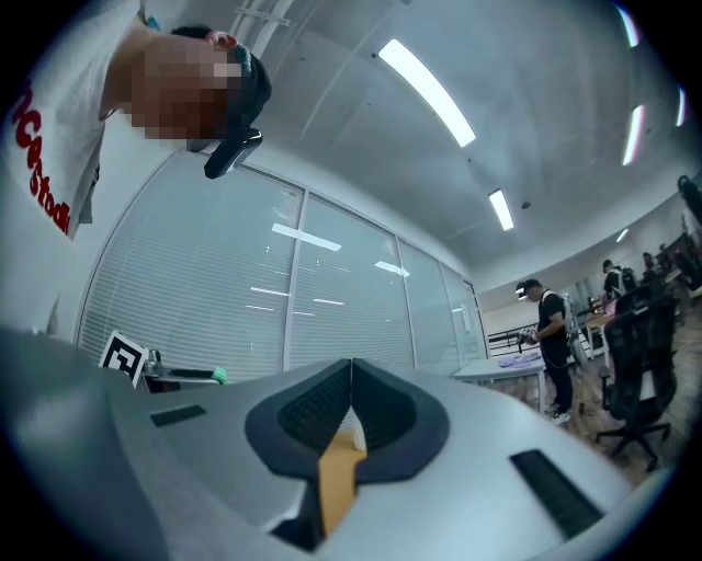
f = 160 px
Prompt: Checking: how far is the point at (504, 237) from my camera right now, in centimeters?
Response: 266.0 cm

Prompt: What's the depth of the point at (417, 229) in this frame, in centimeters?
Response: 211.6 cm

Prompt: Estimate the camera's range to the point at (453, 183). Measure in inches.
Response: 79.2 in

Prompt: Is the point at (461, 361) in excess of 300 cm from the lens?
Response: no

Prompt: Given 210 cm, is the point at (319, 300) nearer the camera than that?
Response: yes

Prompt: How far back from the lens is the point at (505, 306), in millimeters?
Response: 3048 mm

